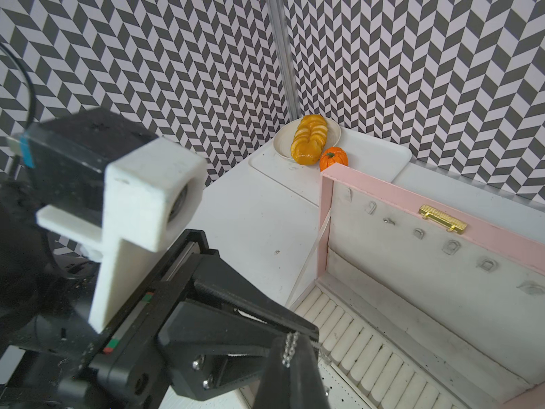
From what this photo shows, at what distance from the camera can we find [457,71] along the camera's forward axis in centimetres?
40.4

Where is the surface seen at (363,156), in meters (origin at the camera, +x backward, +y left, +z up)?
(-0.584, -0.232, 0.112)

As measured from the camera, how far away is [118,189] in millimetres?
71

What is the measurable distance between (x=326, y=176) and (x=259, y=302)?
15.5 centimetres

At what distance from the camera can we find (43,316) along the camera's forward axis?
0.407 ft

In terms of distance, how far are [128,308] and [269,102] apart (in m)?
0.744

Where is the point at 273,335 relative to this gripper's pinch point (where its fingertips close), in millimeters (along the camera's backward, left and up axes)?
(-23, 4, -9)

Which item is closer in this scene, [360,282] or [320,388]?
[320,388]

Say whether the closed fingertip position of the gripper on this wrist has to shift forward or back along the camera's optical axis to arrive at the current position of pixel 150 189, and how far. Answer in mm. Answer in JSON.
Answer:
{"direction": "back", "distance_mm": 23}

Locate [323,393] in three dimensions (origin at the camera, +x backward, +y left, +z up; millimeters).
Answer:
(-60, -13, -47)

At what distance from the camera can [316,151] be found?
566 mm

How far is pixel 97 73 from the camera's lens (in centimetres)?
46.7

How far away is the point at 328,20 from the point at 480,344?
0.612 metres

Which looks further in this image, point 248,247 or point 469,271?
point 248,247

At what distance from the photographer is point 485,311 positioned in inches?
7.65

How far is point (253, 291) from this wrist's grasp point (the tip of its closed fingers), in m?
0.041

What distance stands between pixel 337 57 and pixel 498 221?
46.9 cm

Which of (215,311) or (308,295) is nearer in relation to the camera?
(215,311)

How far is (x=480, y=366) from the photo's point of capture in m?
0.225

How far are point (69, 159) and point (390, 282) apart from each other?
0.290 m

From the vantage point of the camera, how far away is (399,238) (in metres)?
0.219

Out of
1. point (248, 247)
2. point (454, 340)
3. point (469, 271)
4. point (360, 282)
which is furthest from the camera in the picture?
point (248, 247)

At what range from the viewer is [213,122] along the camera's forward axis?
2.193 ft

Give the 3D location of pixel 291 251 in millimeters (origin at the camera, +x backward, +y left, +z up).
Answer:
(-457, -39, -89)

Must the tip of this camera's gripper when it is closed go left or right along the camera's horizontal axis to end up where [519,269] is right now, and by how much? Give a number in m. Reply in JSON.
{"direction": "right", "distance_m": 0.166}

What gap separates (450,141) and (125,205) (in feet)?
1.931

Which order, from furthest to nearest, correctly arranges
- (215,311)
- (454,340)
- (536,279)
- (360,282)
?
(360,282)
(454,340)
(536,279)
(215,311)
